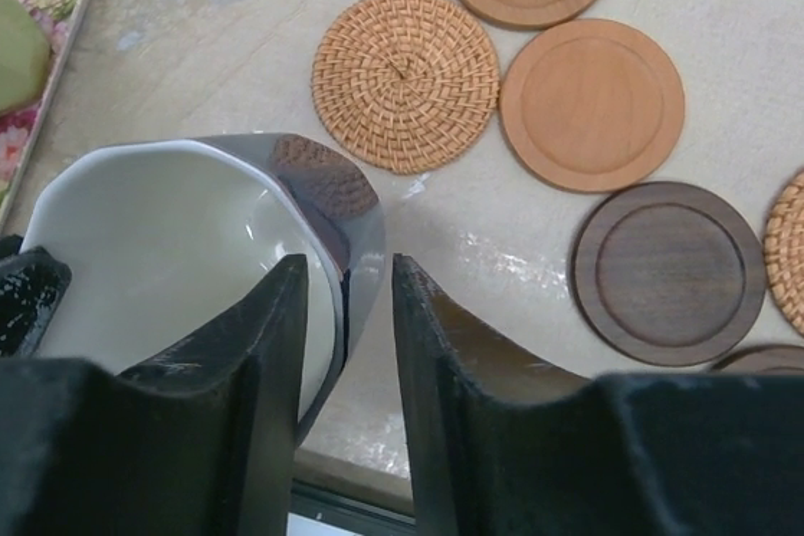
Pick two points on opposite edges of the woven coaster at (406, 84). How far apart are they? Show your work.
True size ≈ 9.9 cm
Opposite edges: (341, 15), (470, 144)
Size in the image = √((470 - 341)² + (144 - 15)²) = 182 px
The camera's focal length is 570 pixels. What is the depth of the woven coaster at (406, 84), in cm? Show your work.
Depth = focal length × true size / size in the image = 570 × 9.9 / 182 = 31.0 cm
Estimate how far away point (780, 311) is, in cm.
27.0
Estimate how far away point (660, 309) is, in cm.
27.2
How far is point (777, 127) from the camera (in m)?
0.28
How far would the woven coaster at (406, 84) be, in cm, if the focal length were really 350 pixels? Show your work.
Depth = focal length × true size / size in the image = 350 × 9.9 / 182 = 19.0 cm
